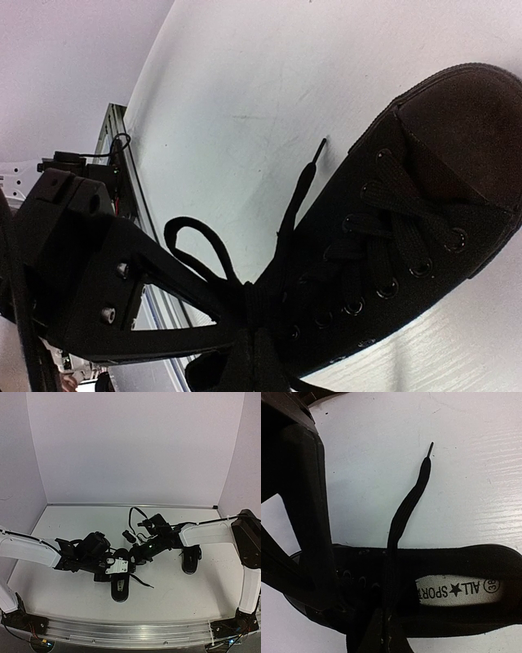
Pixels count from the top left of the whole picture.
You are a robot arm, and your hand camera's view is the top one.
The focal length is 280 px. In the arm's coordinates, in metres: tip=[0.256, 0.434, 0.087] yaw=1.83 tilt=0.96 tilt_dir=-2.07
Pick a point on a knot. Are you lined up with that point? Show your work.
Knot: at (256, 296)
Spot straight below the gripper: (314, 316)
Gap right in the image ≈ -0.026 m
Gap up in the image ≈ 0.009 m
Image right, in the arm's axes = (cos(yaw), sin(yaw)) = (cos(1.83), sin(1.83)) = (-0.256, 0.967)
Image up, in the arm's axes = (-sin(yaw), cos(yaw)) = (-0.967, -0.256)
Move = gap right × image right + gap up × image up = -0.026 × (-0.256, 0.967) + 0.009 × (-0.967, -0.256) = (-0.002, -0.027) m
Target = tip + move = (0.256, 0.434) + (-0.002, -0.027) = (0.254, 0.407) m
Distance to move = √((-0.002)² + (-0.027)²) = 0.027 m
Lined up (within 0.02 m)? 0.027 ≥ 0.02, so no
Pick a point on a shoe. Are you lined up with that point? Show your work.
Shoe: at (441, 139)
Spot straight below the gripper: (314, 316)
Gap right in the image ≈ 0.057 m
Gap up in the image ≈ 0.073 m
Image right, in the arm's axes = (cos(yaw), sin(yaw)) = (cos(1.83), sin(1.83)) = (-0.256, 0.967)
Image up, in the arm's axes = (-sin(yaw), cos(yaw)) = (-0.967, -0.256)
Move = gap right × image right + gap up × image up = 0.057 × (-0.256, 0.967) + 0.073 × (-0.967, -0.256) = (-0.085, 0.036) m
Target = tip + move = (0.256, 0.434) + (-0.085, 0.036) = (0.171, 0.470) m
Distance to move = √((-0.085)² + 0.036²) = 0.092 m
Lined up (within 0.02 m)? 0.092 ≥ 0.02, so no
